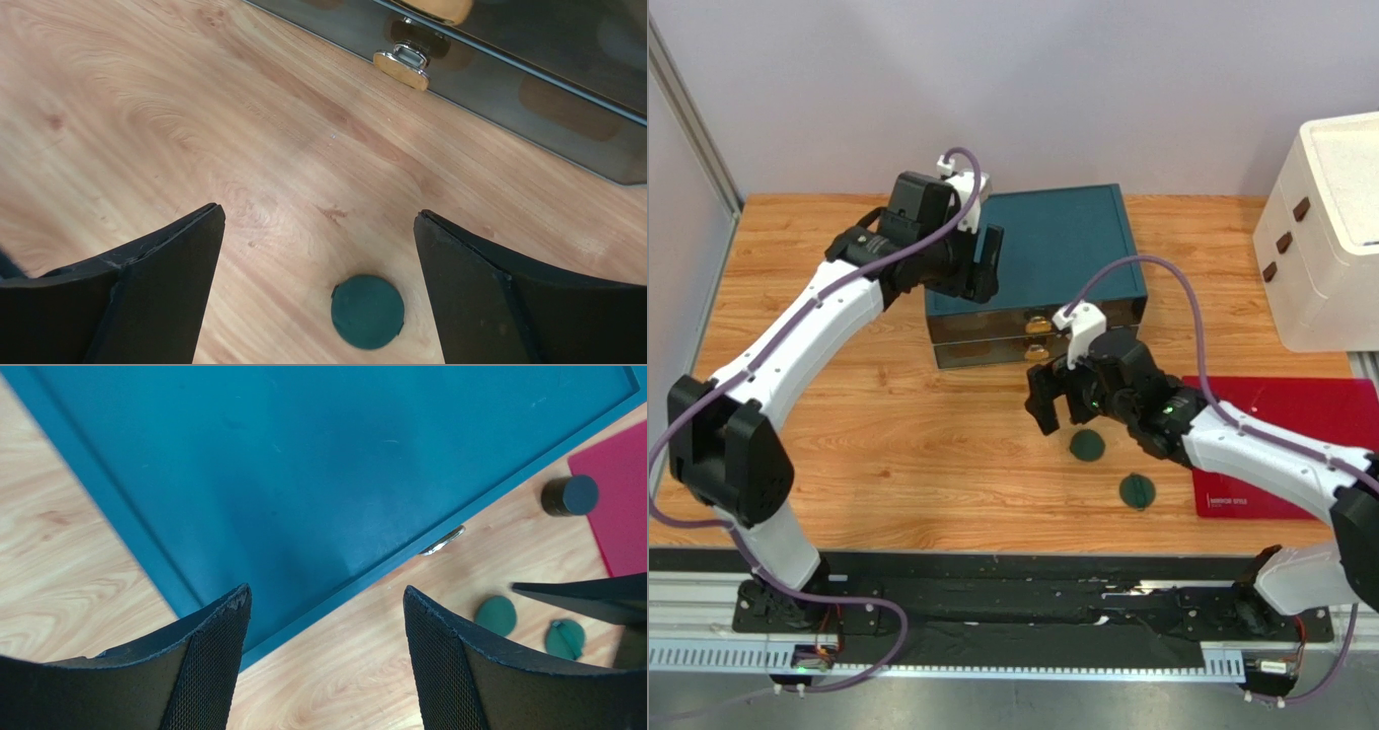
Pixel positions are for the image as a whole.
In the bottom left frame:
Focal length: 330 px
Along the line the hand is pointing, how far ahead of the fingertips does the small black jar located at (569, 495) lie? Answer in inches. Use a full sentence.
The approach-axis offset between the TCP and the small black jar located at (569, 495) is 7.6 in.
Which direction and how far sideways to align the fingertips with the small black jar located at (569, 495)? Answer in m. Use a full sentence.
The side-to-side move that centers the gripper on the small black jar located at (569, 495) is 0.262 m to the right.
